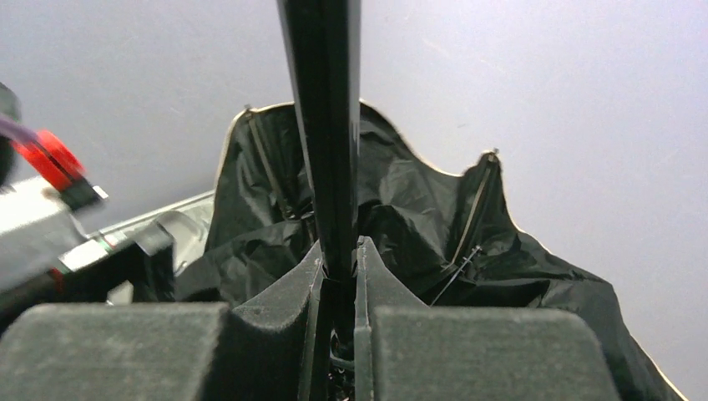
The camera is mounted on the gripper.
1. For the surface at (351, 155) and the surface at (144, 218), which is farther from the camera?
Looking at the surface at (351, 155) and the surface at (144, 218), the one further back is the surface at (144, 218).
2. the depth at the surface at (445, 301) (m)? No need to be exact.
Looking through the camera, the surface at (445, 301) is about 0.29 meters away.
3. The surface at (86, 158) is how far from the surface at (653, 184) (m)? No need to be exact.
The segment joining the surface at (653, 184) and the surface at (86, 158) has a length of 0.81 meters.
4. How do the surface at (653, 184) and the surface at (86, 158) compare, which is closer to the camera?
In this photo, of the surface at (653, 184) and the surface at (86, 158), the one closer to the camera is the surface at (653, 184).
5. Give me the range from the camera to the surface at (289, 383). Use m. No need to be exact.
The camera's distance to the surface at (289, 383) comes out to 0.06 meters.
